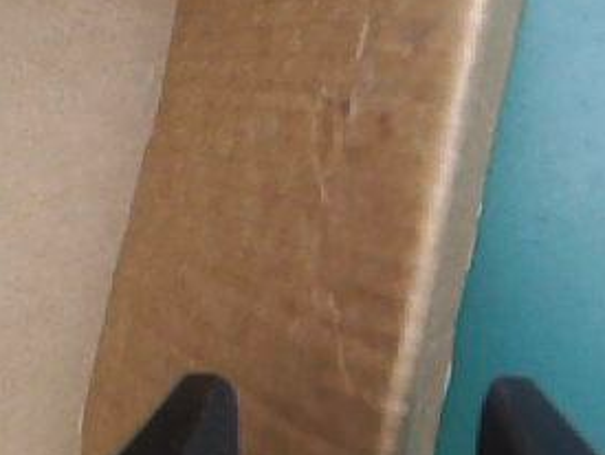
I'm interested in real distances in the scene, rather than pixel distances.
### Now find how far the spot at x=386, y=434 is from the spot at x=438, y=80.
Estimated: 4 cm.

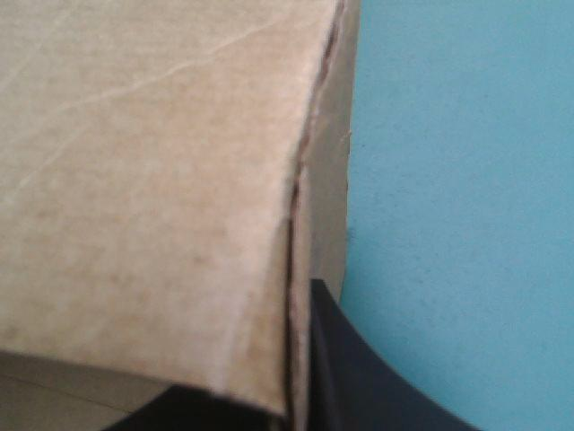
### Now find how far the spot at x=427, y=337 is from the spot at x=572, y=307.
Estimated: 7 cm.

